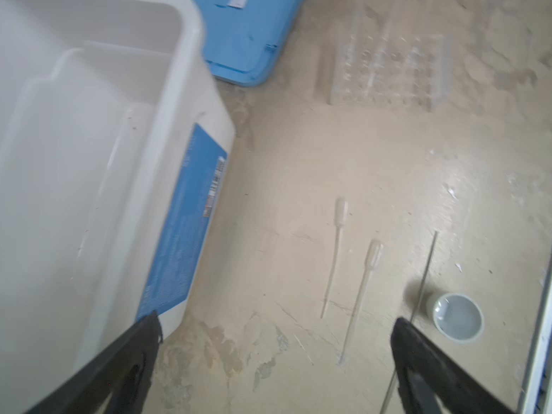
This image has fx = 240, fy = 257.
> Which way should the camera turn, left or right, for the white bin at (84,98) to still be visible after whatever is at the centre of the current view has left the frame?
Left
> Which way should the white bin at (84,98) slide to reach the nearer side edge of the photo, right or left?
Left
